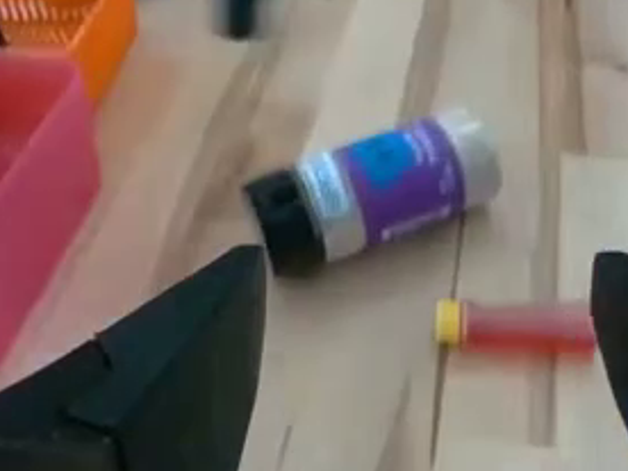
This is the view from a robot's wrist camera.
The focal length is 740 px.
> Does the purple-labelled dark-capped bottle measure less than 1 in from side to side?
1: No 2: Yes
1
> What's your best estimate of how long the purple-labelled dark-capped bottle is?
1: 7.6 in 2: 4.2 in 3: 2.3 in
2
